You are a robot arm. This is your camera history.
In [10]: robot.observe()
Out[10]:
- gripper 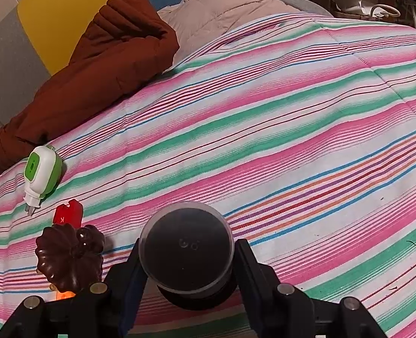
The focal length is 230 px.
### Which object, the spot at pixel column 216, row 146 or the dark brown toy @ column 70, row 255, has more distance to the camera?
spot at pixel column 216, row 146

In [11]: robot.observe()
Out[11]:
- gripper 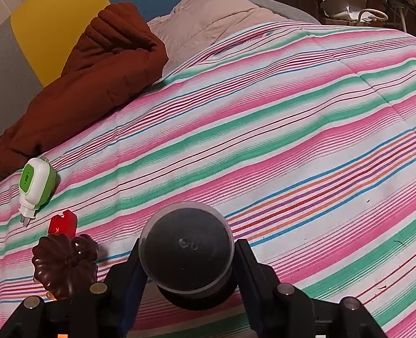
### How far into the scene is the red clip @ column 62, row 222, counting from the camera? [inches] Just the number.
8.3

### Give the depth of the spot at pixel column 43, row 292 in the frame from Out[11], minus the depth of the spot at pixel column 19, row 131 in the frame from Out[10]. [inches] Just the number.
-6.6

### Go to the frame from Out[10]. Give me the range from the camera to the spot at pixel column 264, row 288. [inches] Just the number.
3.0

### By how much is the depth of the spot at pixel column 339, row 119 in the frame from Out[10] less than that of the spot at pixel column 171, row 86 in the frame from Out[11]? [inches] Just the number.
4.8

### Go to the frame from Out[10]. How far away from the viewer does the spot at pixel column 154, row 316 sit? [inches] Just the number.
5.7

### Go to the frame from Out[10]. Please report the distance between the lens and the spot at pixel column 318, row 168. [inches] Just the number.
7.0

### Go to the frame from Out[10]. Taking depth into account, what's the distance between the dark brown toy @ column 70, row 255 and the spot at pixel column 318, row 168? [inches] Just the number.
8.4

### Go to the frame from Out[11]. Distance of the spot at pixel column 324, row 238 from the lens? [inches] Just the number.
6.0

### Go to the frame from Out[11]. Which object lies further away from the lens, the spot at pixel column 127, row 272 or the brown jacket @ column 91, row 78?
brown jacket @ column 91, row 78

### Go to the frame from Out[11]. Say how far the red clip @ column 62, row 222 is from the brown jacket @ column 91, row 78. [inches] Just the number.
8.5

